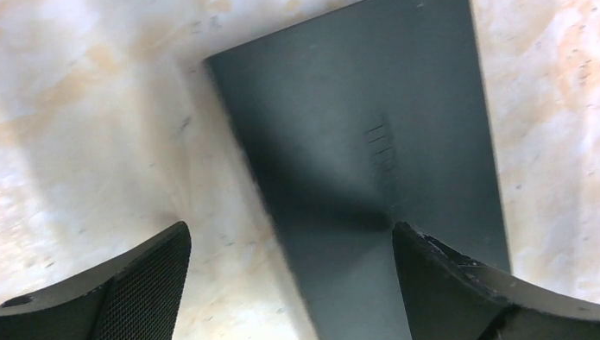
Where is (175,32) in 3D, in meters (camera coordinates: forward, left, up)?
(0.136, 0.045, 0.050)

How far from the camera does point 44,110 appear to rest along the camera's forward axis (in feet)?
0.423

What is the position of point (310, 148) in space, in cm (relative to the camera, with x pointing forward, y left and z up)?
(13.7, -0.4, 0.8)

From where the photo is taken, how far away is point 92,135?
0.135m

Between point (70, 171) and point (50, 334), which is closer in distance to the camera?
point (50, 334)

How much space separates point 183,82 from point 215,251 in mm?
72

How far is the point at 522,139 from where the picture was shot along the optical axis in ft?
0.647

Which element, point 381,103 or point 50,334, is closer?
point 50,334

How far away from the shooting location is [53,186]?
13.5 centimetres

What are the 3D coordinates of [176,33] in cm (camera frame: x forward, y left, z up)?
(13.6, 4.5, 5.0)

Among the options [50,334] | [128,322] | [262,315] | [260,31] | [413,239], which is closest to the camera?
[50,334]

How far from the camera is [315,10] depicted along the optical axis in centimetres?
15.0

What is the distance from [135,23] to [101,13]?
0.036 feet

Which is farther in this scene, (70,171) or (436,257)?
(70,171)

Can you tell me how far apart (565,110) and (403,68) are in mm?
119

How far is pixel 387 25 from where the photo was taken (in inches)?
5.32

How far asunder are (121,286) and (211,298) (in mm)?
83

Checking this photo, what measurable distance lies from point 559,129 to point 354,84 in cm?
13.8

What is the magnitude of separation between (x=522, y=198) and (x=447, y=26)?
0.384ft

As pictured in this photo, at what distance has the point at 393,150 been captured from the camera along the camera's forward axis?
5.80 inches

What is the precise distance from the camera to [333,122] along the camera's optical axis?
13.7 centimetres

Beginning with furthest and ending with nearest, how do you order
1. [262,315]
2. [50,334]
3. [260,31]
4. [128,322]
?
[262,315] → [260,31] → [128,322] → [50,334]

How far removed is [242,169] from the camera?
0.510 ft
